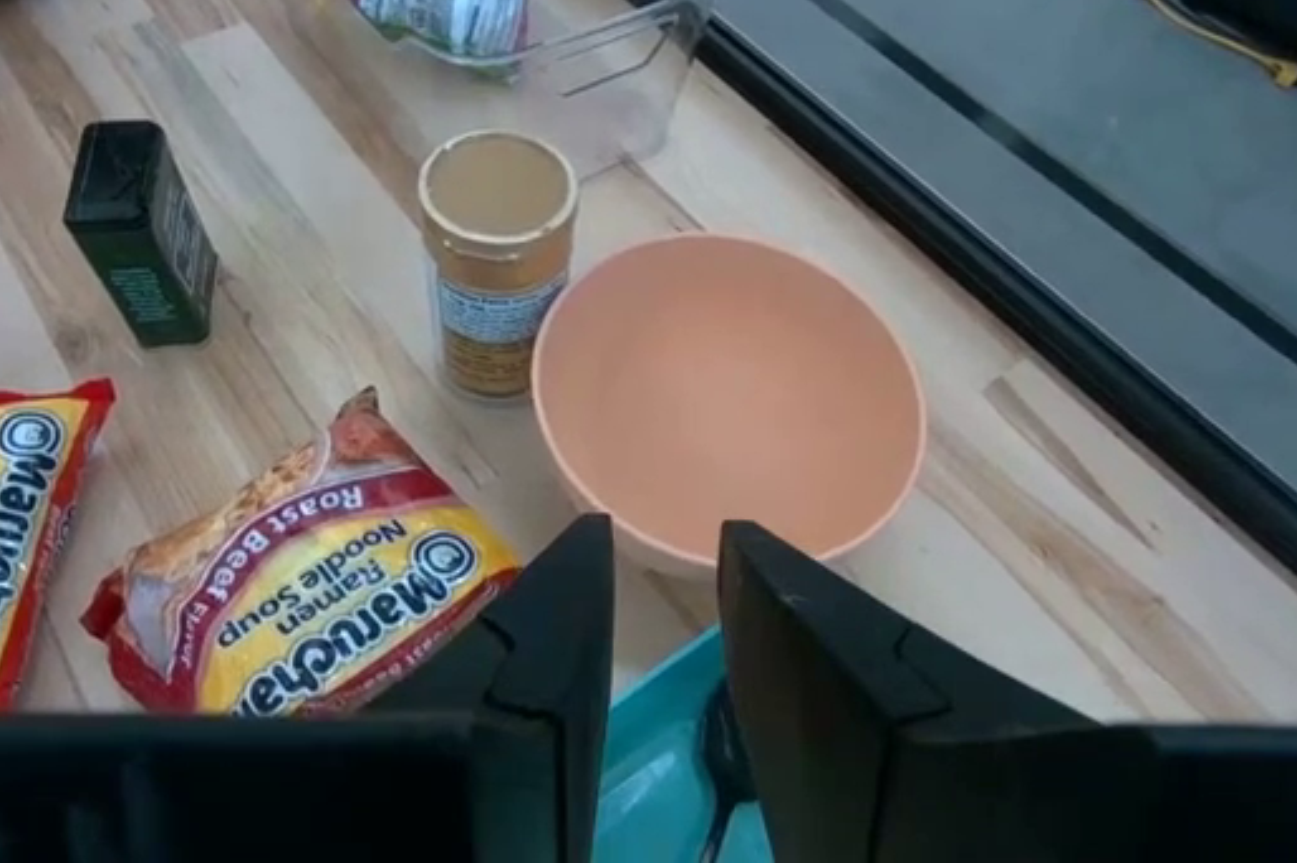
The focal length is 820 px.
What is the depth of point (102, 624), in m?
0.289
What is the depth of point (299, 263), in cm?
41.0
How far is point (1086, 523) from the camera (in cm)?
37.9
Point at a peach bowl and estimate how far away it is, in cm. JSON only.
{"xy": [725, 382], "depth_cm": 37.2}
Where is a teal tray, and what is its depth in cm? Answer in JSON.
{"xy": [657, 801], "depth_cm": 29.1}
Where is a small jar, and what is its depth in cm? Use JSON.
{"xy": [500, 193], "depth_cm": 30.5}
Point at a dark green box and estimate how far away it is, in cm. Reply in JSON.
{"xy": [129, 210], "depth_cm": 31.2}
